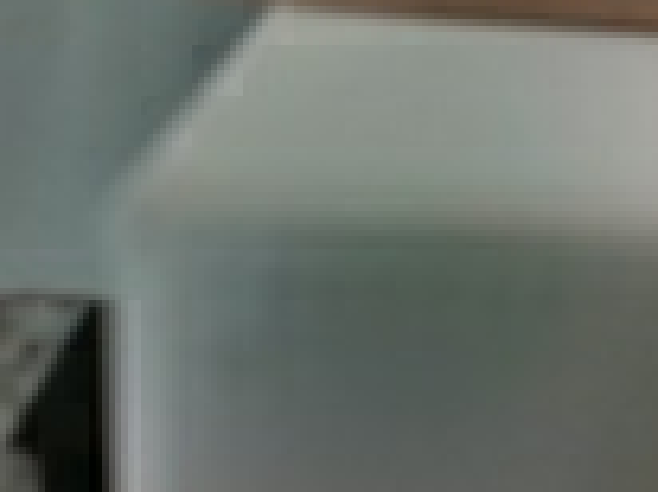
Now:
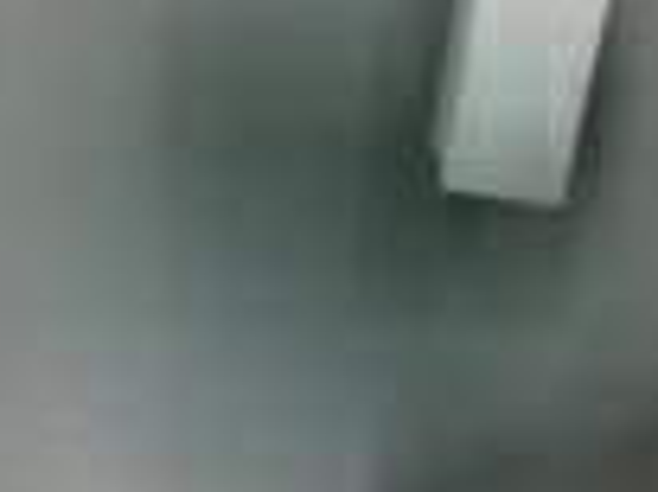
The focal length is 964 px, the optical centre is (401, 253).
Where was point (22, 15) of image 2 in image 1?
out of view
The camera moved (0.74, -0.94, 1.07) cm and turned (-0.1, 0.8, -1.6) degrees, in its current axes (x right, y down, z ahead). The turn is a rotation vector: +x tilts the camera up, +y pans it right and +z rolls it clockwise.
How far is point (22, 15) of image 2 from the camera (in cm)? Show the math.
Match in image 1: out of view, so can't triangulate
Depth ≈ 18.2 cm
